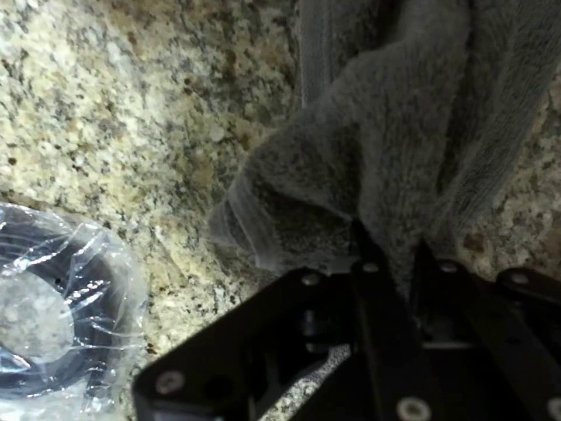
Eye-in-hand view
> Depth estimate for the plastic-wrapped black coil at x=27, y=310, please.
About 30.1 centimeters
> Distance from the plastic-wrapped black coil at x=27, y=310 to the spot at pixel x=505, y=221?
About 32.3 centimeters
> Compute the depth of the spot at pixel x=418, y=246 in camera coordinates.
About 14.2 centimeters
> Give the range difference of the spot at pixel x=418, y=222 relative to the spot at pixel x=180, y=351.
About 5.4 centimeters
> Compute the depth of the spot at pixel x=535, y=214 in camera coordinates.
About 26.8 centimeters
